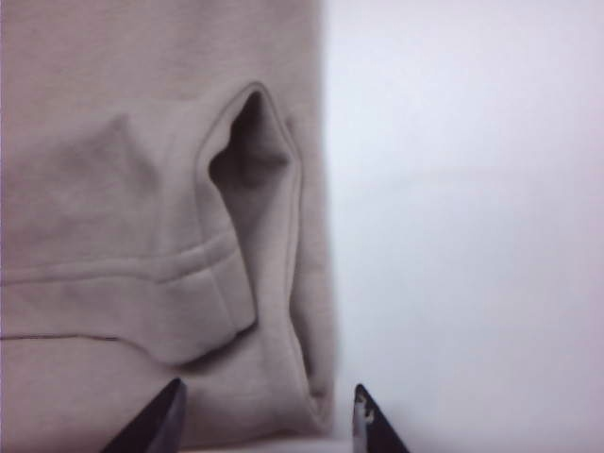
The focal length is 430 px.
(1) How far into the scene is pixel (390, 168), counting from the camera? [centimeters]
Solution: 12.4 centimeters.
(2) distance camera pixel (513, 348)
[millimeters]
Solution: 111 millimeters.
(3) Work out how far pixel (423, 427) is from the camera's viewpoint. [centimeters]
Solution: 11.5 centimeters.
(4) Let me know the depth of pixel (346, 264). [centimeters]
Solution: 12.5 centimeters.
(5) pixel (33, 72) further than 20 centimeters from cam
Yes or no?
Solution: No.
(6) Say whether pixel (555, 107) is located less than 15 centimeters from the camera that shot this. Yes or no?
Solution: Yes.
